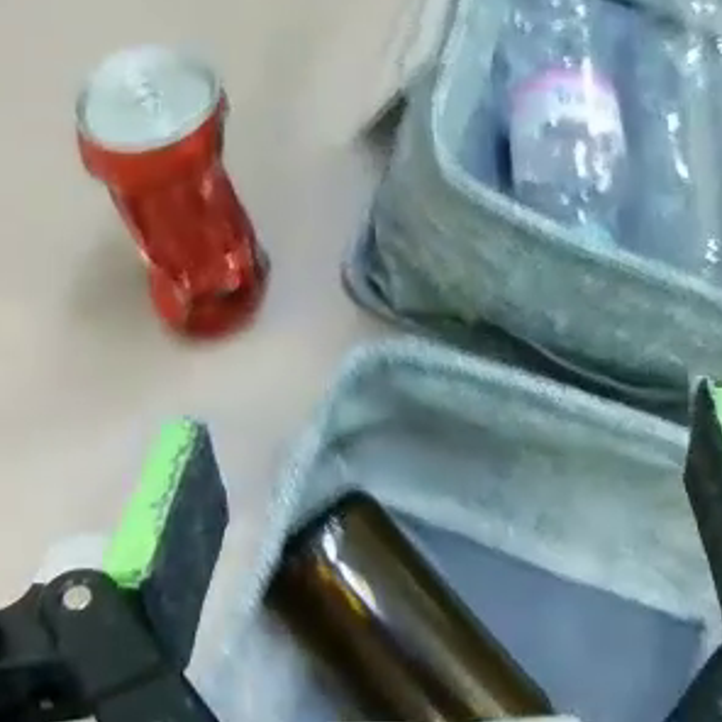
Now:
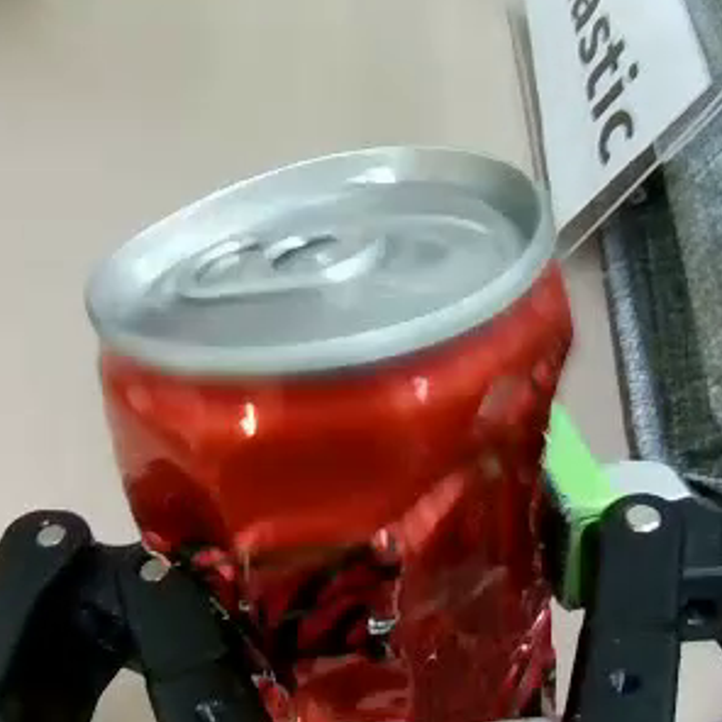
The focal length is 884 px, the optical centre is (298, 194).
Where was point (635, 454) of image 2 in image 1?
[346, 256]
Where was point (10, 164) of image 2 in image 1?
[71, 6]
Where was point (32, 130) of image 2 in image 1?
out of view
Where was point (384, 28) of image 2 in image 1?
out of view
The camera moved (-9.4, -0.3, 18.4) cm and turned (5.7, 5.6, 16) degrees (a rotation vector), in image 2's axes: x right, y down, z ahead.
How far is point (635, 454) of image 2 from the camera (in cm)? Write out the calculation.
Same point in image 1: (346, 256)
Lens distortion: too large to triangulate
Depth ≈ 21.8 cm
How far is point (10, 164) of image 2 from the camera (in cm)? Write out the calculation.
Same point in image 1: (71, 6)
Lens distortion: too large to triangulate
Depth ≈ 28.1 cm
